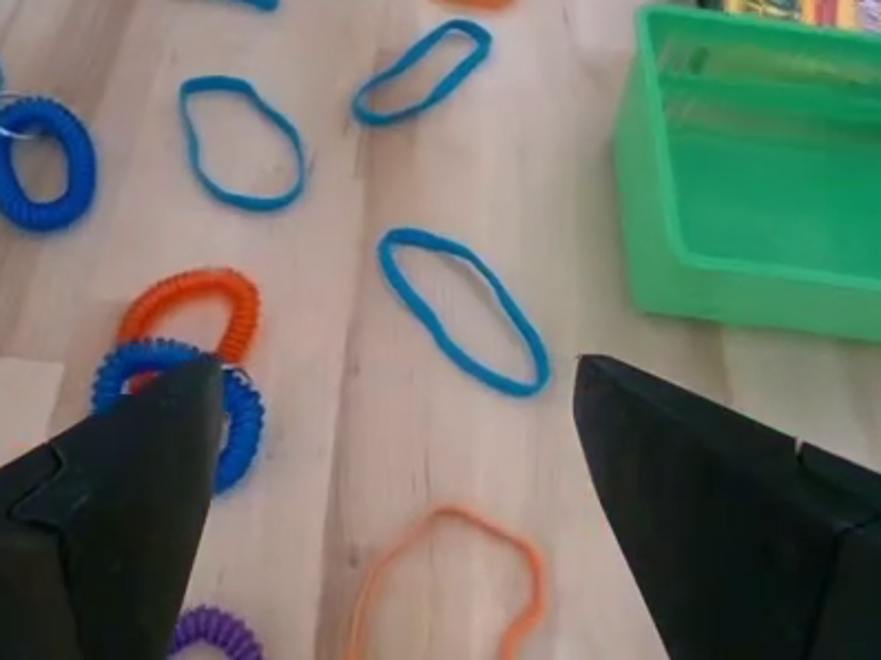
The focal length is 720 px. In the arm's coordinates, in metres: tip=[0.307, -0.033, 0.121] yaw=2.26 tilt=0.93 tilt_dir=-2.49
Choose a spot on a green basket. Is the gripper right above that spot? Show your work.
Green basket: pixel (824, 173)
Going straight down, the gripper lands at: (356, 562)
Offset right in the image ≈ 0.202 m
Offset up in the image ≈ 0.156 m
Image right, in the arm's axes = (cos(yaw), sin(yaw)) = (cos(2.26), sin(2.26)) = (-0.636, 0.772)
Image up, in the arm's axes = (-sin(yaw), cos(yaw)) = (-0.772, -0.636)
Move = offset right × image right + offset up × image up = 0.202 × (-0.636, 0.772) + 0.156 × (-0.772, -0.636) = (-0.249, 0.057) m
Target = tip + move = (0.307, -0.033) + (-0.249, 0.057) = (0.058, 0.024) m
Length of the move = √((-0.249)² + 0.057²) = 0.255 m
Lined up (within 0.02 m)? 0.255 ≥ 0.02, so no
